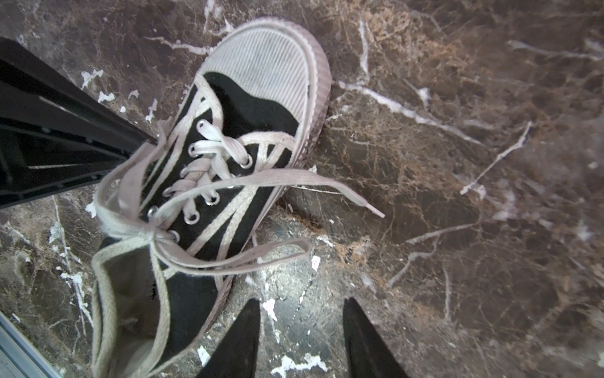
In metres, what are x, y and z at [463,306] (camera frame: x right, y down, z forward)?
(0.114, 0.076, 0.148)

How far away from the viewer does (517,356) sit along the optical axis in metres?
0.143

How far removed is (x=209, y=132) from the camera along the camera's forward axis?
0.427 ft

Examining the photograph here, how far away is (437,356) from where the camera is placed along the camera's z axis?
0.154 m

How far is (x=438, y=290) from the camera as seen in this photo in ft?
0.495

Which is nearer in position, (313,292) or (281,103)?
(281,103)

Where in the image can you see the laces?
(209, 183)

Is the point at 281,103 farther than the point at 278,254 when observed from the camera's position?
No

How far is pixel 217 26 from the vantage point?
17.3cm

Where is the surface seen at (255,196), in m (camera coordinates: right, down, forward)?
(-0.027, 0.004, 0.127)

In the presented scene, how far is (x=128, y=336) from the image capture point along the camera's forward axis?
13.8 cm

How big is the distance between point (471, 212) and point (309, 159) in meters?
0.116

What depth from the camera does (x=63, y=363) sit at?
250 mm

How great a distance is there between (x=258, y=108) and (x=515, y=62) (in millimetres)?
161

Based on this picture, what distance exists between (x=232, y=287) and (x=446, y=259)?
17.1cm

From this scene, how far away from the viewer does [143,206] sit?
0.416 ft

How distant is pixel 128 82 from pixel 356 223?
23.7 cm
